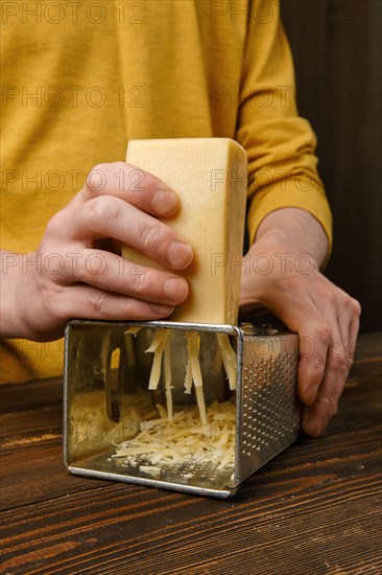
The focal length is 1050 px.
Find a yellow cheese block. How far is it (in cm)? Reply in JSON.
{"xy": [201, 217], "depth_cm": 58.8}
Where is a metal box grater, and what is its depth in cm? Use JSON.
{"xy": [126, 391], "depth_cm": 68.9}
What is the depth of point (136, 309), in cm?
59.7
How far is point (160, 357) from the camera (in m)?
0.649
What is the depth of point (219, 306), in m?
0.591
